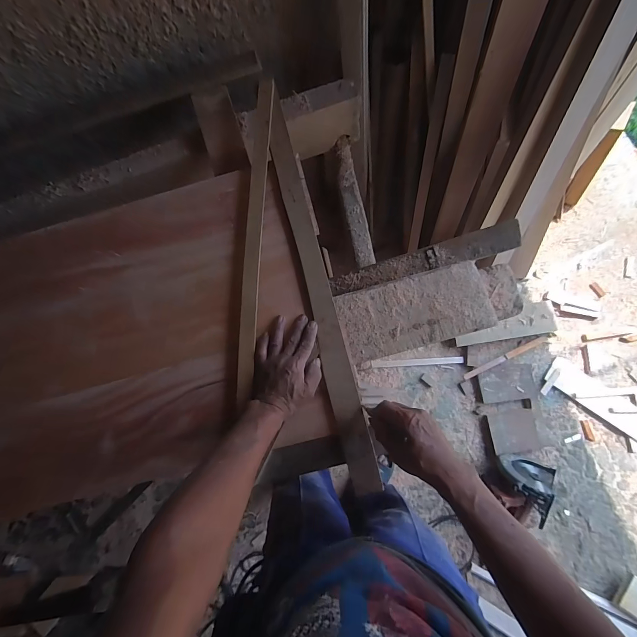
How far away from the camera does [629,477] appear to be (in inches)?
45.38

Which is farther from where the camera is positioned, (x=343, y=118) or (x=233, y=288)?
(x=343, y=118)

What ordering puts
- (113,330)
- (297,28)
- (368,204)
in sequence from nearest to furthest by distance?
(113,330) < (297,28) < (368,204)

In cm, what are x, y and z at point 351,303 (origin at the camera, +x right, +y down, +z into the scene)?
(6.5, -3.0, 62.3)

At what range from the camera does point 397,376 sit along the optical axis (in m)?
1.27

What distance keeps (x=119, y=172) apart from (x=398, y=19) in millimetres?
699

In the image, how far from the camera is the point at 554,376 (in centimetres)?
121.3

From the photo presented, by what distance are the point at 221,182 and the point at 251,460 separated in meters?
0.50

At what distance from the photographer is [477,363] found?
1225 millimetres

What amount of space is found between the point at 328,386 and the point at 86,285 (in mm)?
495

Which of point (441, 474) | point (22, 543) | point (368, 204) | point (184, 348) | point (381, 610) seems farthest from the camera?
point (22, 543)

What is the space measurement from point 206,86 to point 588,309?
1.47m

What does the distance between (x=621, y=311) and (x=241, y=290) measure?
1484 millimetres

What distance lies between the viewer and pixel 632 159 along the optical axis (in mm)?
1344

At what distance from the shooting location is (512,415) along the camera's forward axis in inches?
46.66

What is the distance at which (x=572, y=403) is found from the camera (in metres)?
1.20

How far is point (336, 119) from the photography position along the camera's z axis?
0.73 m

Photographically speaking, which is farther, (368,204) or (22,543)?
(22,543)

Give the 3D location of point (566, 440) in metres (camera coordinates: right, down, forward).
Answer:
(0.924, 0.454, 1.180)

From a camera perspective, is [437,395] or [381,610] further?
[437,395]

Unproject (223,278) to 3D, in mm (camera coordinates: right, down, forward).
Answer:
(-180, -76, 596)

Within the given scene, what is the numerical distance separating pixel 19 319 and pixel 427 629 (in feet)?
2.90

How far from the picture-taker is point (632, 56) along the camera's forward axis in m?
0.74
